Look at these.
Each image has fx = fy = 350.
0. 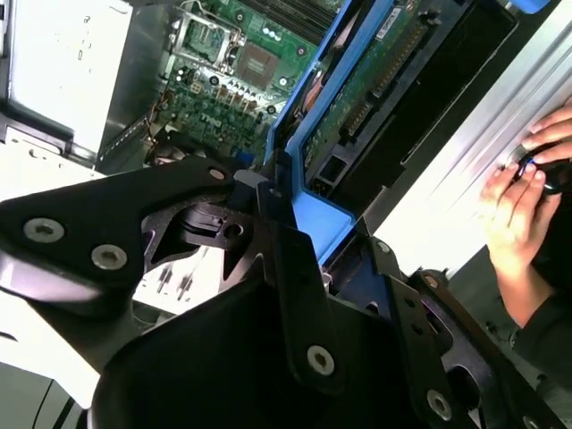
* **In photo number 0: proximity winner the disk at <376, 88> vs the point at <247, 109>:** The disk at <376, 88>
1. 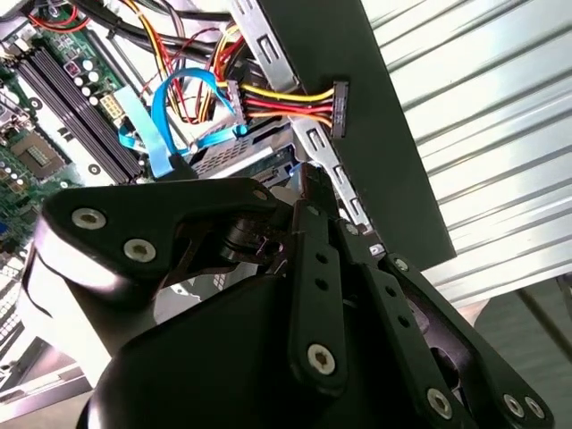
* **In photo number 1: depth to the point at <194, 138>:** 344mm
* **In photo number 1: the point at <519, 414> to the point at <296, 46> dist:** 144mm
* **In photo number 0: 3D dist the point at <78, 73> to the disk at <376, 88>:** 260mm
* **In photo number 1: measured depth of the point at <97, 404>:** 51mm
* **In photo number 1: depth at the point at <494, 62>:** 311mm
